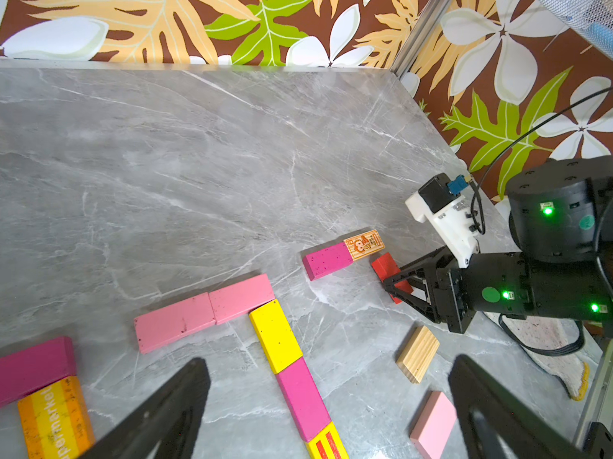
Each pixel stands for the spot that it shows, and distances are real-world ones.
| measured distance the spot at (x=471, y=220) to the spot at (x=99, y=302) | 364 mm. |
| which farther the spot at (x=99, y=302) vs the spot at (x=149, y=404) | The spot at (x=99, y=302). |
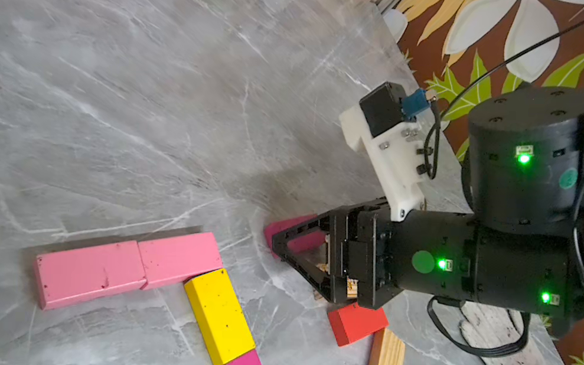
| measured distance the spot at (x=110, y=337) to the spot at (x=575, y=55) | 700 mm. |
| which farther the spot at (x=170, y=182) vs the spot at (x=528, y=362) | The spot at (x=528, y=362). |
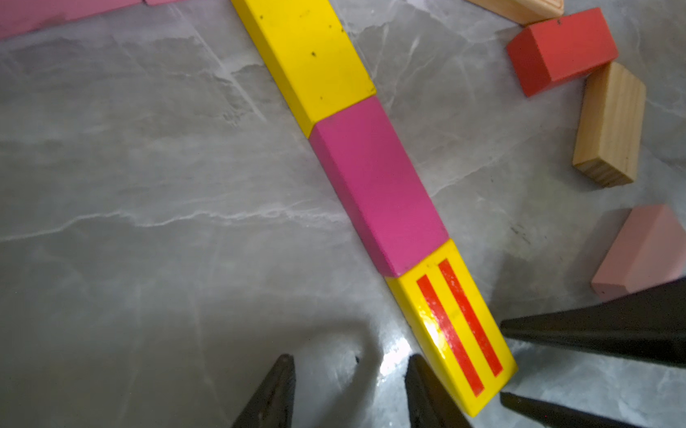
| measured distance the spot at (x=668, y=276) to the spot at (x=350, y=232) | 172 mm. |
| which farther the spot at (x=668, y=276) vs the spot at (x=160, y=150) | The spot at (x=668, y=276). |
